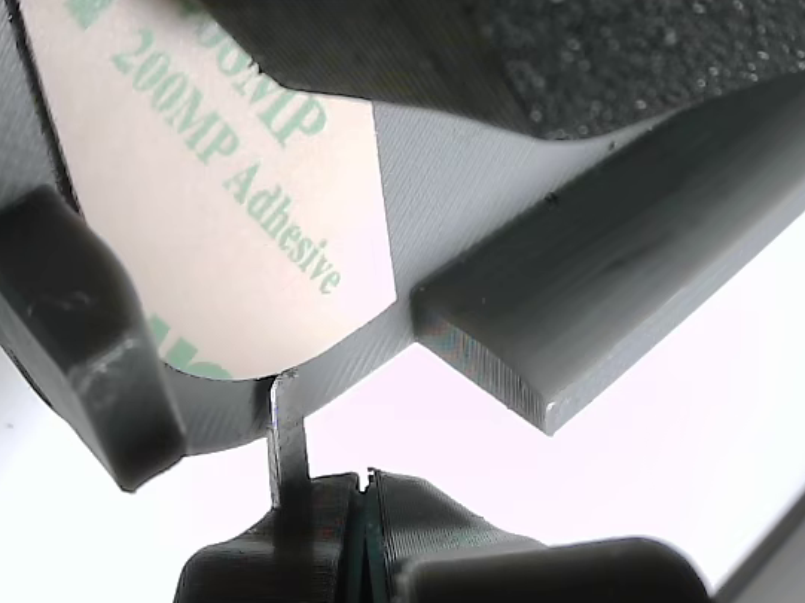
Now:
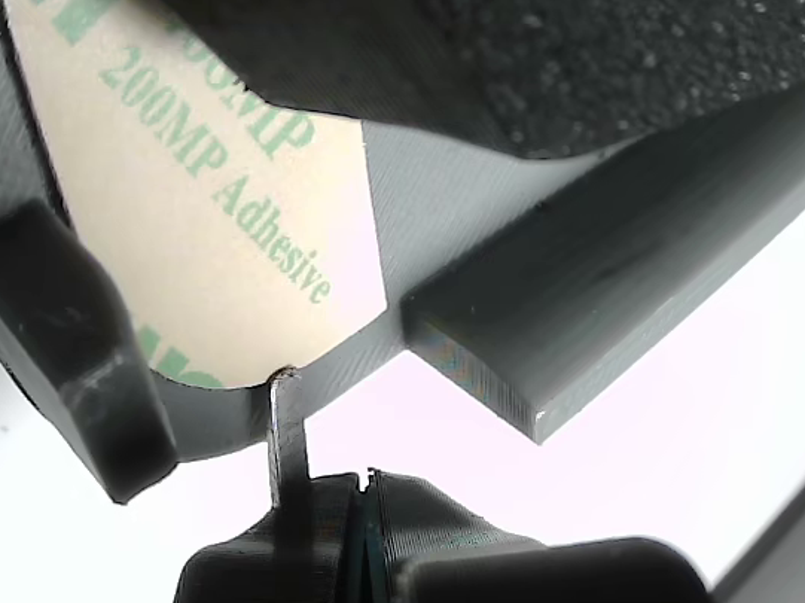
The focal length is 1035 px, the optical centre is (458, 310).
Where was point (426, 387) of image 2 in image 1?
[431, 385]
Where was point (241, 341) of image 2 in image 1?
[251, 332]
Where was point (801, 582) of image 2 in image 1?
[803, 583]
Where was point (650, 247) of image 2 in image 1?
[661, 239]
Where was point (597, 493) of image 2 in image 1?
[601, 492]
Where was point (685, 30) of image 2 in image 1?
[706, 7]
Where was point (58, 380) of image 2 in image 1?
[67, 363]
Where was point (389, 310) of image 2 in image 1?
[398, 301]
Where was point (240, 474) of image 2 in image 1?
[241, 470]
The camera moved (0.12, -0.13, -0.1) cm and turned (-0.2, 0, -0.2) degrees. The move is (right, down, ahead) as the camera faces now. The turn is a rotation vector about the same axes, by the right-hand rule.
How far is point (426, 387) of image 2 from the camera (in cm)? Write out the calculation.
In image 1: (431, 385)
Lens distortion: small
With the camera's turn undone = (431, 385) rotated by (0.2, 0, 0.2) degrees = (431, 381)
Parallax in y = 381 - 387 = -6 px, too small to triangulate
Depth ≈ 23.0 cm
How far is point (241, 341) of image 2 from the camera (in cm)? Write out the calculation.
In image 1: (251, 332)
Lens distortion: small
With the camera's turn undone = (251, 332) rotated by (0.2, 0, 0.2) degrees = (251, 328)
Parallax in y = 328 - 341 = -13 px
Pixels from centre = 328 - 310 = 18 px
Depth = (focal length · move down - pixels from centre · move ahead) / parallax = (1035 · (-0.13) - 18 · (-0.1)) / (-13) = (-134.55 - (-1.8)) / (-13) = -132.75 / (-13) = 10.2 cm
